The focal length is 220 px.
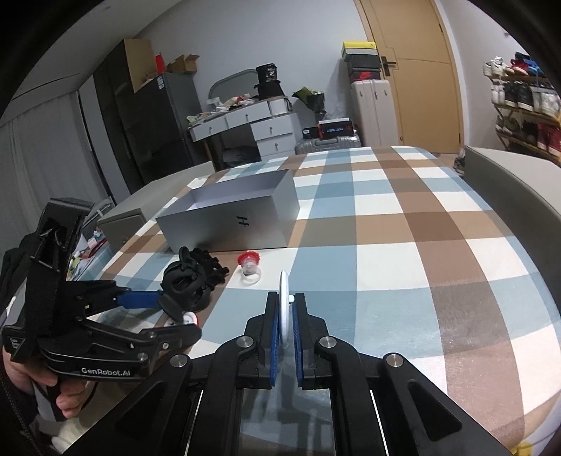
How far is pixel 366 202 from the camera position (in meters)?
0.287

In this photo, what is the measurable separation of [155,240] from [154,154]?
215.9 cm

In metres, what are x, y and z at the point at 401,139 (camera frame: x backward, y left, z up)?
(-1.777, -1.155, 1.047)

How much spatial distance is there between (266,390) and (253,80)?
7.542ft

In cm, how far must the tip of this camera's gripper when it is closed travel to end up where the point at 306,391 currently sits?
6.0

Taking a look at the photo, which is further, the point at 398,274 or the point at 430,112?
the point at 430,112

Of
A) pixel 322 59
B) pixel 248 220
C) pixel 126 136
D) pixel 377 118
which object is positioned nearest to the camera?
pixel 248 220

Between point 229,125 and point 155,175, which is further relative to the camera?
point 155,175

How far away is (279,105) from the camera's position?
149.2cm

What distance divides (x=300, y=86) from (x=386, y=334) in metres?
2.207

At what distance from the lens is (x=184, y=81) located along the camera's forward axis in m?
1.614

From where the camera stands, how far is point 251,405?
0.356 ft

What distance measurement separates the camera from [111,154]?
201.9cm

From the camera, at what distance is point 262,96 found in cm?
150.3

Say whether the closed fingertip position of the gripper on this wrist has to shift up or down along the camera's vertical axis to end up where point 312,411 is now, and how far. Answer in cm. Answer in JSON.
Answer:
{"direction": "down", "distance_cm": 6.3}

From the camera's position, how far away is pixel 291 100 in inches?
68.21

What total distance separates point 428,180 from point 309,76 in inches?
77.30

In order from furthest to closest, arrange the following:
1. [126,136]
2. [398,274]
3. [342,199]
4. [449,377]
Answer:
[126,136], [342,199], [398,274], [449,377]

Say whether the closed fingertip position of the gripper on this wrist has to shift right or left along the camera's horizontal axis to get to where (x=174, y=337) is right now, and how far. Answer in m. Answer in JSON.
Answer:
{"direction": "left", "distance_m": 0.086}

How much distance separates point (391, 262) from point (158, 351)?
20.5 centimetres

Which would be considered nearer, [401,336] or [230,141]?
[401,336]

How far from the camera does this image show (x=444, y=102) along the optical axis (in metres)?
1.377

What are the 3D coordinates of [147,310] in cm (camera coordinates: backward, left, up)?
(-20.4, 16.1, -7.8)

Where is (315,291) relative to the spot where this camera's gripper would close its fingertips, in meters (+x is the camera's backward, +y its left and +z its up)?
(-0.052, -0.023, -0.005)

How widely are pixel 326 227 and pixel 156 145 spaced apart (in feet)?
7.701

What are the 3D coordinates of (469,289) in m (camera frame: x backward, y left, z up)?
(-0.130, -0.153, -0.039)

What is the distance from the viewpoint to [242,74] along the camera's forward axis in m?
1.625
